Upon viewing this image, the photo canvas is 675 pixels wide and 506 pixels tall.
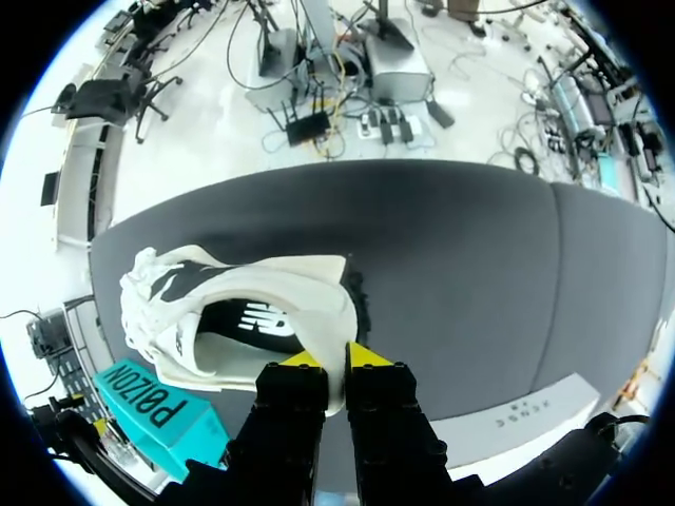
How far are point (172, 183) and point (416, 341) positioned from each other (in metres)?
1.640

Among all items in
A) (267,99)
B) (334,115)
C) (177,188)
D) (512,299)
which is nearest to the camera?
(512,299)

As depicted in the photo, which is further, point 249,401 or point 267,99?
point 267,99

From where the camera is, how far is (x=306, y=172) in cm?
25.5

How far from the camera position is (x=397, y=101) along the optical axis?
0.786 m

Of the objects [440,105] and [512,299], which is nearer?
[512,299]

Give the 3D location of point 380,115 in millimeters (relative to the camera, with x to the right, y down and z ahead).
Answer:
(176, -601, 784)

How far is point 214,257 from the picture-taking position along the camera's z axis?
28.6cm

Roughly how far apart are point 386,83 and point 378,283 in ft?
2.761

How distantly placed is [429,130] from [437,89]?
1.199 feet

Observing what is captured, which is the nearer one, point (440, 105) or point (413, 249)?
point (413, 249)

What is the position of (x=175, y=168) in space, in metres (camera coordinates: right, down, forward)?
(-1.114, -0.621, 1.134)

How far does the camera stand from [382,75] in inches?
24.19

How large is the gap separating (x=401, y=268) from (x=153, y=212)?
17.05 inches

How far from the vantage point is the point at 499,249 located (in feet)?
0.747

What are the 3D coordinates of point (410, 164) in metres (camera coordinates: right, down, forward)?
(0.085, -0.110, 0.235)

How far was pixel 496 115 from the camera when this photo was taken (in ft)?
2.635

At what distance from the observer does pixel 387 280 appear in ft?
0.832

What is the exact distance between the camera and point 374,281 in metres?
0.256

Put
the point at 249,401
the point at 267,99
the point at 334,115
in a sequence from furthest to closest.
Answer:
the point at 334,115
the point at 267,99
the point at 249,401

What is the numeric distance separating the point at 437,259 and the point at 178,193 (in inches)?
60.32

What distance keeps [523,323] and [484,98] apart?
1273mm

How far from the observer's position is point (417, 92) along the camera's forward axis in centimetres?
70.5
